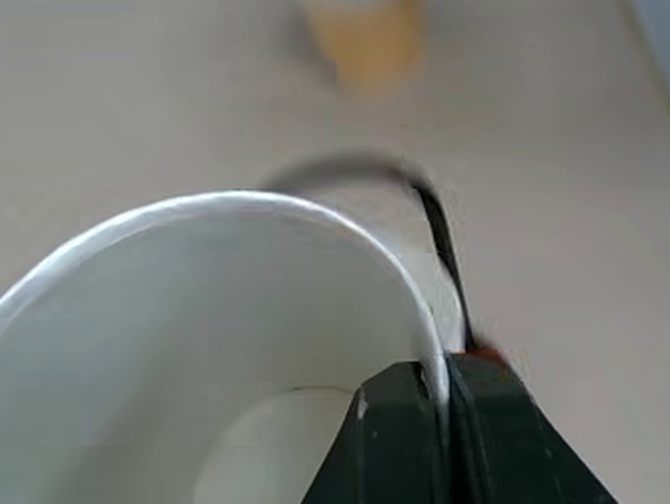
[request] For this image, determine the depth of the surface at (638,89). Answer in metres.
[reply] 0.401 metres
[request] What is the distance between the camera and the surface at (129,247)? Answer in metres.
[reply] 0.109 metres
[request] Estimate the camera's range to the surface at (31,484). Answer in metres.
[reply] 0.113 metres
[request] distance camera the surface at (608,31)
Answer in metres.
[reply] 0.426 metres
